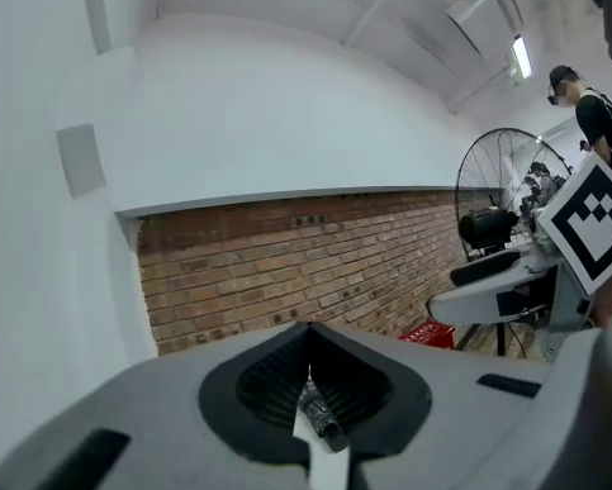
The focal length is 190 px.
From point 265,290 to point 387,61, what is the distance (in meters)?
2.772

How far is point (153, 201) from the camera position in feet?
1.845

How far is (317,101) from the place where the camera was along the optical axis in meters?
0.976

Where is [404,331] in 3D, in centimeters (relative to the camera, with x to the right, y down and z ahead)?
(61.7, 55.1, 108.1)

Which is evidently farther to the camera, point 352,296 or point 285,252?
point 352,296

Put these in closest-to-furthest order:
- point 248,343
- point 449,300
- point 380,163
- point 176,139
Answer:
point 248,343, point 449,300, point 176,139, point 380,163

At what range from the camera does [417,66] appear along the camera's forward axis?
66.35 inches

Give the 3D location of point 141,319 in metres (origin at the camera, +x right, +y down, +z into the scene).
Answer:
(-0.612, 0.291, 0.564)

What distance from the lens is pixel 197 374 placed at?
58mm

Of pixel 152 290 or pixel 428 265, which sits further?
pixel 428 265

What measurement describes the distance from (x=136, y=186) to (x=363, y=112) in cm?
140.3

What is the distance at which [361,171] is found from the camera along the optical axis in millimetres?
993

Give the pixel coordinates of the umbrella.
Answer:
(322, 418)

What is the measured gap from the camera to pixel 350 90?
1.156 m

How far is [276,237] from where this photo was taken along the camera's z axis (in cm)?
88.6

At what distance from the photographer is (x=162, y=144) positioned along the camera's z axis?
1.951 feet

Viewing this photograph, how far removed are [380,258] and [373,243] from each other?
0.341 ft

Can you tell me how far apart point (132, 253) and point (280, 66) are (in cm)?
134.2
